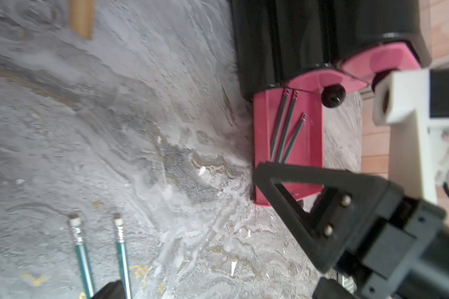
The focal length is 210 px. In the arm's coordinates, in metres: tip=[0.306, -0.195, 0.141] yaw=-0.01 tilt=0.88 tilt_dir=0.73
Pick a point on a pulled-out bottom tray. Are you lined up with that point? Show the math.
Pulled-out bottom tray: at (310, 136)
Where the gripper would land if lowered vertically: (129, 238)
Gap right in the image: about 0.304 m
Gap up in the image: about 0.130 m
Image right, in the arm's axes = (cos(yaw), sin(yaw)) = (cos(-0.01), sin(-0.01)) = (1.000, -0.010)
Image up, in the arm's axes = (-sin(yaw), cos(yaw)) = (0.010, 1.000)
Move = gap right * image right + gap up * image up = 0.304 * (1.000, -0.010) + 0.130 * (0.010, 1.000) = (0.305, 0.127) m
New position = tip + move = (0.306, -0.195) + (0.305, 0.127) = (0.611, -0.068) m
Length of the move = sqrt(0.305^2 + 0.127^2) = 0.330 m
Lined up (within 0.02 m)? 0.330 >= 0.02, so no
